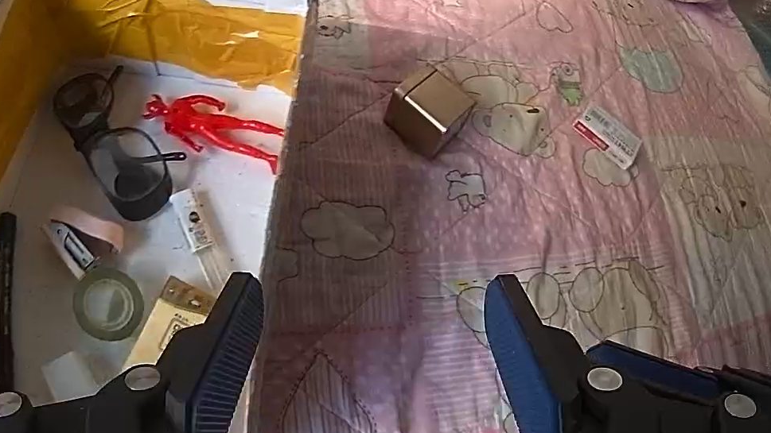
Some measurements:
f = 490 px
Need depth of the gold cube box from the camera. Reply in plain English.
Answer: Seen from the camera, the gold cube box lies at a depth of 367 millimeters.
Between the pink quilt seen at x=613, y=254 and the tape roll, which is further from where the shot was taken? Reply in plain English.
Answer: Depth comparison of the tape roll and the pink quilt: the farther is the pink quilt.
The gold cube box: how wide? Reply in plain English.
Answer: Width-wise, the gold cube box comes in at 57 millimeters.
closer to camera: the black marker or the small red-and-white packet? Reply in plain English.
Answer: For the black marker versus the small red-and-white packet, closer to the camera is the black marker.
